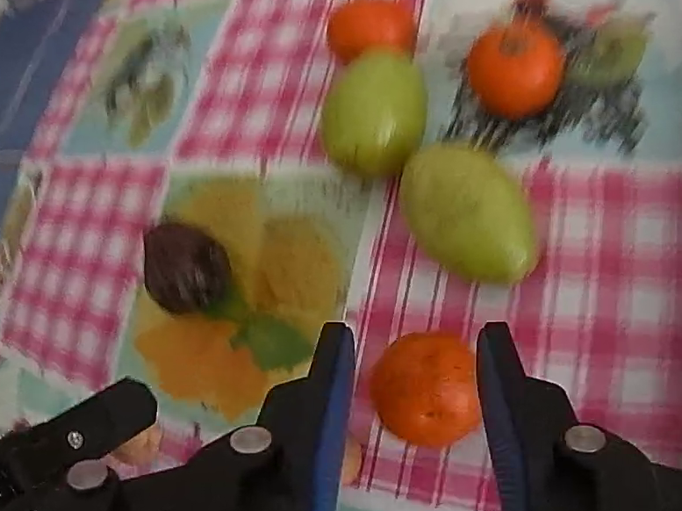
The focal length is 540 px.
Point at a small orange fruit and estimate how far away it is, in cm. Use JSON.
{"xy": [516, 62], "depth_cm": 18.4}
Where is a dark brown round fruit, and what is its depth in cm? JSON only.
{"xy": [184, 264], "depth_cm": 19.5}
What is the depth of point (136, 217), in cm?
25.4
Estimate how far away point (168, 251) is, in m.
0.200
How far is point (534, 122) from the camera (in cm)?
20.3
